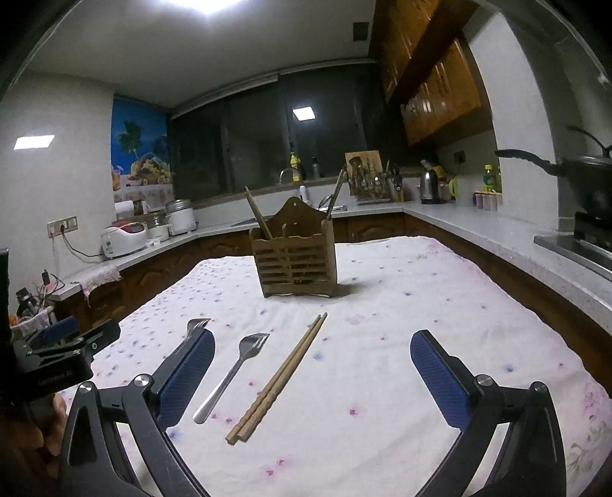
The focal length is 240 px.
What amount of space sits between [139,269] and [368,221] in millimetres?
1400

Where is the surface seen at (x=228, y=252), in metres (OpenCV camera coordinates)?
(-0.576, -0.062, 1.606)

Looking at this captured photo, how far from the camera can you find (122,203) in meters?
1.419

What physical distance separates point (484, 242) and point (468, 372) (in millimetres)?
550

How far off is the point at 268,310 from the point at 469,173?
169.4 cm

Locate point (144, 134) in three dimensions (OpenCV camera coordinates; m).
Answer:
(-1.656, -1.272, 1.666)

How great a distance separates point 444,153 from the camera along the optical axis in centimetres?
167.0

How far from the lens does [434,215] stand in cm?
89.7

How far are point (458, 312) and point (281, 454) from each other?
30.0cm

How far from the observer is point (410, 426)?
0.496 feet

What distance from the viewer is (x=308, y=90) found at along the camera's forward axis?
1.864 m

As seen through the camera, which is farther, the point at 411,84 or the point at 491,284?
the point at 411,84

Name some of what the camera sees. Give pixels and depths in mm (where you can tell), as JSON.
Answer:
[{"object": "wok", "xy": [589, 180]}, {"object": "wooden slatted holder", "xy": [295, 260], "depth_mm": 438}]

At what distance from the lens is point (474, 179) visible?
126.8cm

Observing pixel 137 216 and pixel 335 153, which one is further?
pixel 335 153

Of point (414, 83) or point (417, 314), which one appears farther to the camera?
point (414, 83)

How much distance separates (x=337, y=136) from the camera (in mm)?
1959

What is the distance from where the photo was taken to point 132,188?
1617 millimetres
